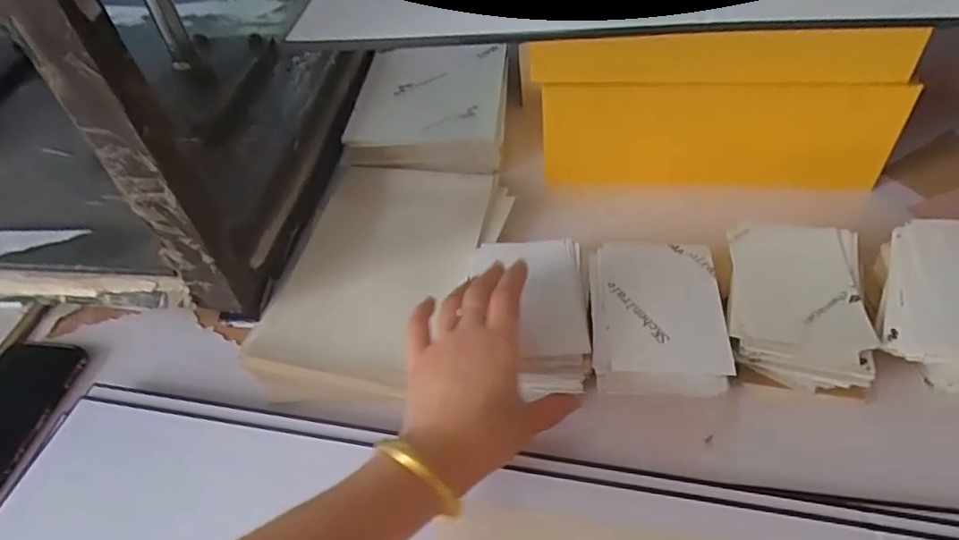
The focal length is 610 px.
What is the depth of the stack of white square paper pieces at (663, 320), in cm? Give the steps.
Edges: (662, 243), (662, 394)
Actual size: about 11.4 cm
Apparent size = 394 - 243 = 151 px
Depth = focal length * actual size / apparent size = 610 * 11.4 / 151 = 46.1 cm
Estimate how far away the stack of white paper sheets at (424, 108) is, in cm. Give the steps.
Edges: (343, 132), (504, 131)
Actual size: about 18.0 cm
Apparent size = sqrt((504 - 343)^2 + (132 - 131)^2) = 161 px
Depth = focal length * actual size / apparent size = 610 * 18.0 / 161 = 68.2 cm
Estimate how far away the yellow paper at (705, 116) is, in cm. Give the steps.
Edges: (538, 86), (923, 86)
Actual size: about 34.3 cm
Apparent size = 923 - 538 = 385 px
Depth = focal length * actual size / apparent size = 610 * 34.3 / 385 = 54.3 cm
